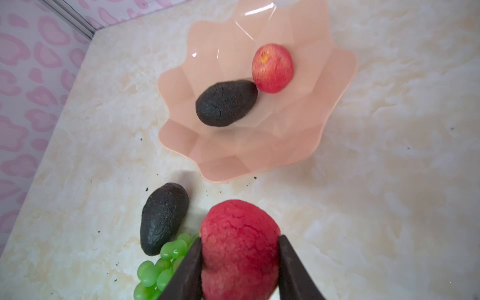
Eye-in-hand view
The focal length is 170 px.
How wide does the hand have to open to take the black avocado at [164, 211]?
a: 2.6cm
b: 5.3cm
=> b
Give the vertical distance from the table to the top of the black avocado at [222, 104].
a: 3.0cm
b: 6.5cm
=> b
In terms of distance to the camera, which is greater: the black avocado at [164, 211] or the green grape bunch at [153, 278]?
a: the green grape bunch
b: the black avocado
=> b
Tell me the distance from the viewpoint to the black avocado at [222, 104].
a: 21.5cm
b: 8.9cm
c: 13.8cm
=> a
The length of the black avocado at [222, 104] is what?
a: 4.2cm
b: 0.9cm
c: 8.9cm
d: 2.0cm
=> c
